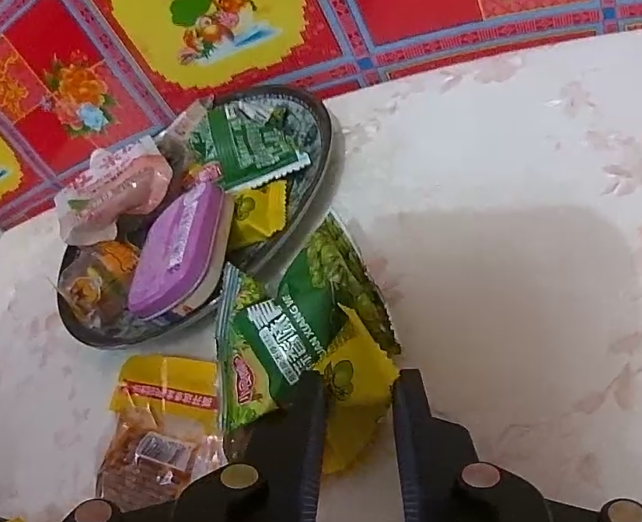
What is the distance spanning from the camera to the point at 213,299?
0.18 meters

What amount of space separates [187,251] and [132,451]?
0.08m

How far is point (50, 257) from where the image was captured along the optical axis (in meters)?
0.31

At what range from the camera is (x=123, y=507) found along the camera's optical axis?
152mm

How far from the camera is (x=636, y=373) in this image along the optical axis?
11.0 cm

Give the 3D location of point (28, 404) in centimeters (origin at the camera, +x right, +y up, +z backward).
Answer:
(-16.9, -8.1, -22.8)

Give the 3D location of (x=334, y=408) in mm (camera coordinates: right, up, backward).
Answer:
(3, -40, -125)

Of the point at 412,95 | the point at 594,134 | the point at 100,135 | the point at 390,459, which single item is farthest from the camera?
the point at 100,135

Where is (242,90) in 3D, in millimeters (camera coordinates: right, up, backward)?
(-51, 106, -283)

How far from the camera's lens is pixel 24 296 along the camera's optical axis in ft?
0.98

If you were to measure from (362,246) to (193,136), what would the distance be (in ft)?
0.39

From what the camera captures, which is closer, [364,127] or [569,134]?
[569,134]

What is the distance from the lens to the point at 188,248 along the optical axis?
17.2 cm

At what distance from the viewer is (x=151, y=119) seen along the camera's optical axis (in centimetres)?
31.8

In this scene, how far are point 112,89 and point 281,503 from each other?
0.31 metres

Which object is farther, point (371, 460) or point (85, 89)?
point (85, 89)

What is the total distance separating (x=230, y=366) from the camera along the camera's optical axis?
0.14m

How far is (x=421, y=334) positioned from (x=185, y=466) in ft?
0.31

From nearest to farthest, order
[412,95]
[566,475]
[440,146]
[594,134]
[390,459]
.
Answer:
[566,475], [390,459], [594,134], [440,146], [412,95]

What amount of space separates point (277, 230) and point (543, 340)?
0.363 feet

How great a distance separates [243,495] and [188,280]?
0.11m

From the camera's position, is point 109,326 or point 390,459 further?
point 109,326

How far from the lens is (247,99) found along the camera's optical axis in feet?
0.91
